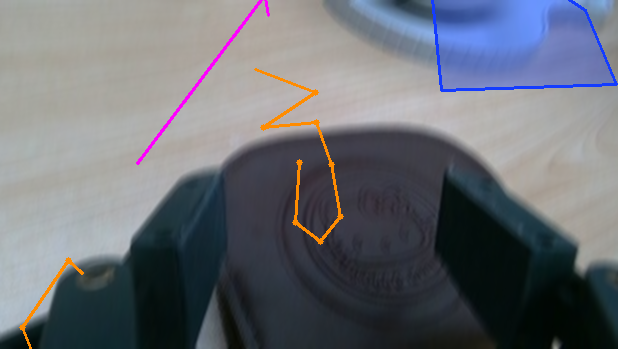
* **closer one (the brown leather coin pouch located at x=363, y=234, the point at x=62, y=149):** the brown leather coin pouch located at x=363, y=234
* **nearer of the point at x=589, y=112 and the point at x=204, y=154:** the point at x=204, y=154
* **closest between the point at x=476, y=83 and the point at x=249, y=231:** the point at x=249, y=231
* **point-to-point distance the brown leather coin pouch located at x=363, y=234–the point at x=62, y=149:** 5 inches
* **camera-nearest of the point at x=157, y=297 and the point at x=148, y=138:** the point at x=157, y=297
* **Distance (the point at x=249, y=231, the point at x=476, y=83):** 8 inches
